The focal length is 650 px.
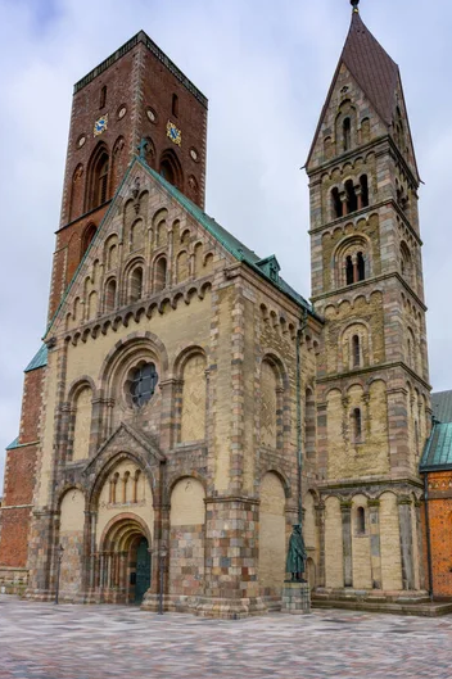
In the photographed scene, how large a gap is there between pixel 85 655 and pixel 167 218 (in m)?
20.4

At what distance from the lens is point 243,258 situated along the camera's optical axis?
84.8 ft

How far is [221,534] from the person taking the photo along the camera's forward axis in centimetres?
2253

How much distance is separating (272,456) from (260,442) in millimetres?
1050

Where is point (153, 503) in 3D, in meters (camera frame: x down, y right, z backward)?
(6.40, -2.82, -25.46)

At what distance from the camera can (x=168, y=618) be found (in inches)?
846

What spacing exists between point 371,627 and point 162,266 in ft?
57.3

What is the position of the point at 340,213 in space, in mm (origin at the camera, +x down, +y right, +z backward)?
(-6647, 6070, -34404)

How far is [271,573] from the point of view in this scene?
24.3 m

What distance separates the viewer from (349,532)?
2789 centimetres

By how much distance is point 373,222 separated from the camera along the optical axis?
32236 mm

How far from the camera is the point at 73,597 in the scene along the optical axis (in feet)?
91.8

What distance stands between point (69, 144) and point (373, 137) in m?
26.3

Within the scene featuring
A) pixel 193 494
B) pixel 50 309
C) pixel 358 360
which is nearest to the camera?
pixel 193 494

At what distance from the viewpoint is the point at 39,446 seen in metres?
33.1

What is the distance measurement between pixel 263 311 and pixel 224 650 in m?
15.0

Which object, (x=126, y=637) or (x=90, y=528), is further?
(x=90, y=528)

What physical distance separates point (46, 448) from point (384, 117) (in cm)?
2397

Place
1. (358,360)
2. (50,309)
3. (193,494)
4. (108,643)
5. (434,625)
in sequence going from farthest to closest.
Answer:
(50,309), (358,360), (193,494), (434,625), (108,643)

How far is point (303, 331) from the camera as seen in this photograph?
98.6ft

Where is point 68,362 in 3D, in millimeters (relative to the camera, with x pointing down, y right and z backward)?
(1162, -7913, -32925)

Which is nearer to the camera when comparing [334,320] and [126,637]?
[126,637]

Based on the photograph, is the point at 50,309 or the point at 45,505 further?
the point at 50,309
